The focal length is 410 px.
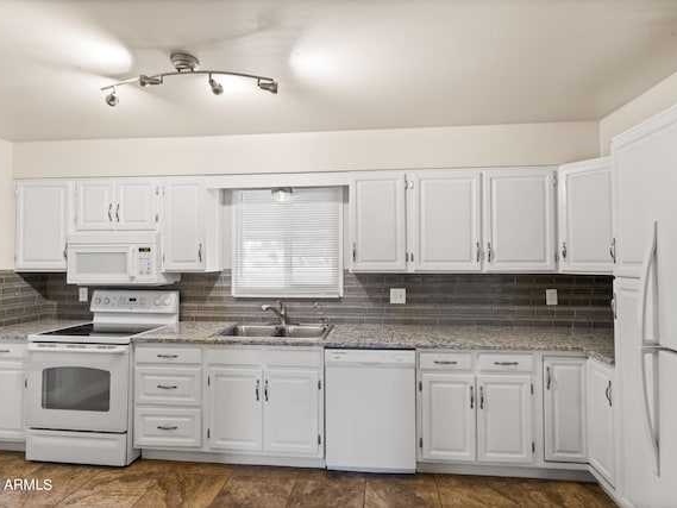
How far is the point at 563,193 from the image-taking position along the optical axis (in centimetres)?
274

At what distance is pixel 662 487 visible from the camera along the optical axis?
1.43 m

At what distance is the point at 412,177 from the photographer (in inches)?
118

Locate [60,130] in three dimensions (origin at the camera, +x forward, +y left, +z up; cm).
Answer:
(315, 210, 93)

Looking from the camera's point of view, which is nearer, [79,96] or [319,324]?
[79,96]

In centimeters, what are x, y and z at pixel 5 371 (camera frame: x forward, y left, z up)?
(305, 243, -86)

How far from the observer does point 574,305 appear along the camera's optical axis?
3051 millimetres

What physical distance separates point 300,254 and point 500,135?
1.79 meters

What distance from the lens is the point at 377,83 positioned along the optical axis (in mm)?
2279

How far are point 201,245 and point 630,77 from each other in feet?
9.76

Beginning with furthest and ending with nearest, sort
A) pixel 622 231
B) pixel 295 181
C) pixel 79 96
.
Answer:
pixel 295 181, pixel 79 96, pixel 622 231

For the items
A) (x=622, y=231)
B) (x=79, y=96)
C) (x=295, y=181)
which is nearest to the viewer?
(x=622, y=231)

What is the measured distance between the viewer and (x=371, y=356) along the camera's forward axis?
266 centimetres

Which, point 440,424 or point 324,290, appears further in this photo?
point 324,290

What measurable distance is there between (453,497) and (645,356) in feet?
4.71

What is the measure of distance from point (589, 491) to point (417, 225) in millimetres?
1965

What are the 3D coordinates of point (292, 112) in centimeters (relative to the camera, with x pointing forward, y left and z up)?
(273, 31, 94)

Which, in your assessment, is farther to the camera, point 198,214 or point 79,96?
point 198,214

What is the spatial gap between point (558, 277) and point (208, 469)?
2856 mm

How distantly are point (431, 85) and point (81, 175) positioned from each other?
9.31 ft

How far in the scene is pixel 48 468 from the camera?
2.81 metres

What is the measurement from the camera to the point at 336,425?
2687mm

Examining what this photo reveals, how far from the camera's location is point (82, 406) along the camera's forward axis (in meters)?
2.86
